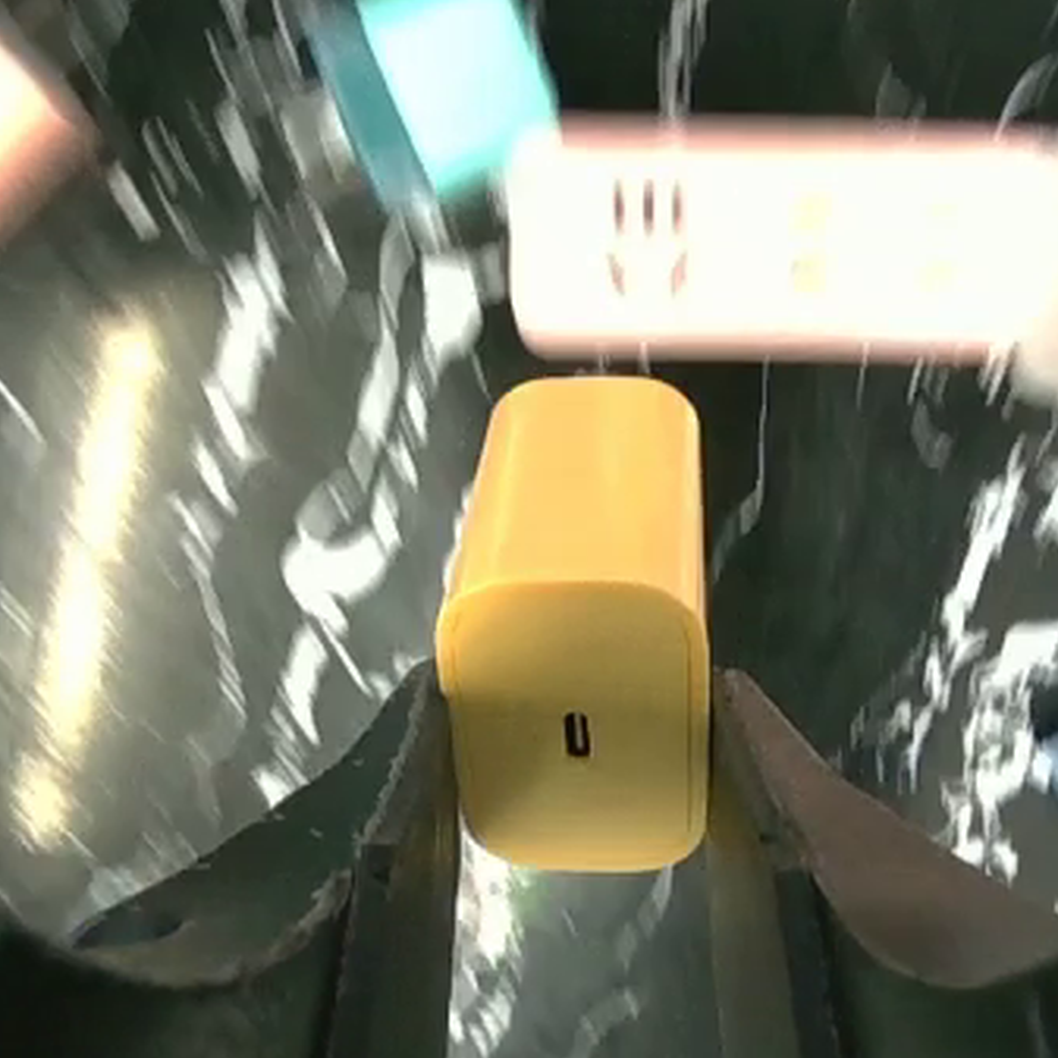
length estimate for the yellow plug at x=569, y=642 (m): 0.057
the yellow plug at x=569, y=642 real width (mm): 26
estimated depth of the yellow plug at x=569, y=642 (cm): 12.1
